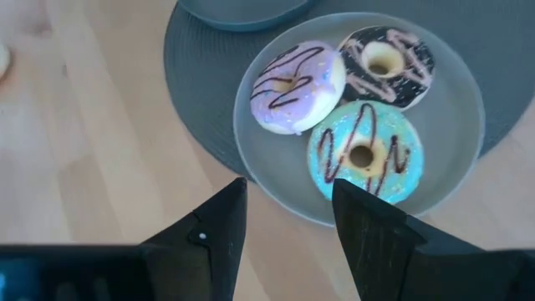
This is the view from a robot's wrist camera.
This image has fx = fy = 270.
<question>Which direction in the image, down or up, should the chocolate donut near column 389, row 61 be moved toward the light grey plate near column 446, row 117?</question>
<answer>Down.</answer>
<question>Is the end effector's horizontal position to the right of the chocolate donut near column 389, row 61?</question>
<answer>No.</answer>
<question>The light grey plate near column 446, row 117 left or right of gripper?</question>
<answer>Right.</answer>
